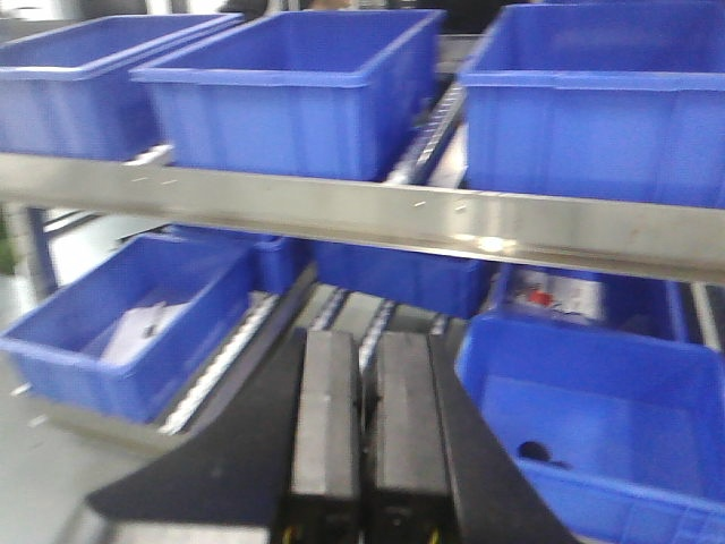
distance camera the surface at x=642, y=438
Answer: 1.176m.
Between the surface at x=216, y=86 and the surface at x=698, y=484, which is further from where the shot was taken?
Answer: The surface at x=698, y=484.
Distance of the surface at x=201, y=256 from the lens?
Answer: 1.359m.
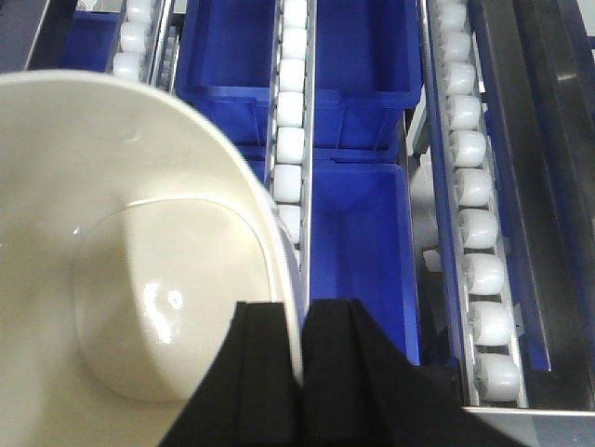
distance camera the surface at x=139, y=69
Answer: 0.417m.
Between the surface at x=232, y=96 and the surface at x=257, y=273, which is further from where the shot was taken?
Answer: The surface at x=232, y=96.
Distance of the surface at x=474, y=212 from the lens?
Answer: 0.377m.
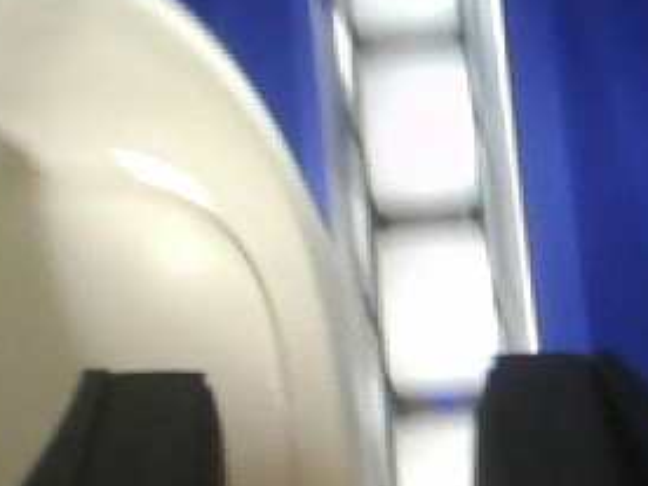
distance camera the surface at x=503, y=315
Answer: 0.240m.
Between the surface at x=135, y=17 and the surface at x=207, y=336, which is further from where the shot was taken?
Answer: The surface at x=207, y=336.
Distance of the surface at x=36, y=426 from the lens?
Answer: 0.198m.
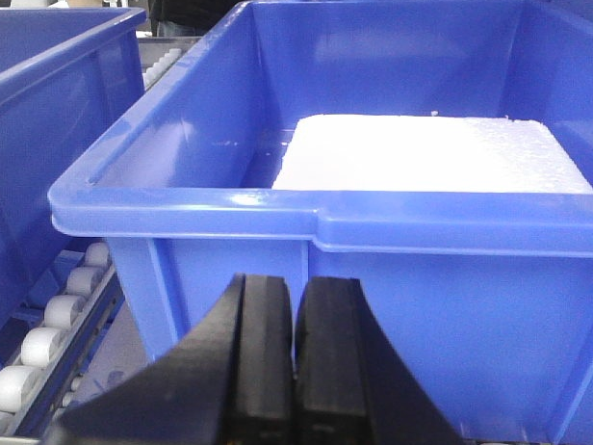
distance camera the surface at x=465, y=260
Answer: 0.203m.
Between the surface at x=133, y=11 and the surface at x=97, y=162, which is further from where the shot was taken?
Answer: The surface at x=133, y=11.
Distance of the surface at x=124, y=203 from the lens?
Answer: 0.188m.
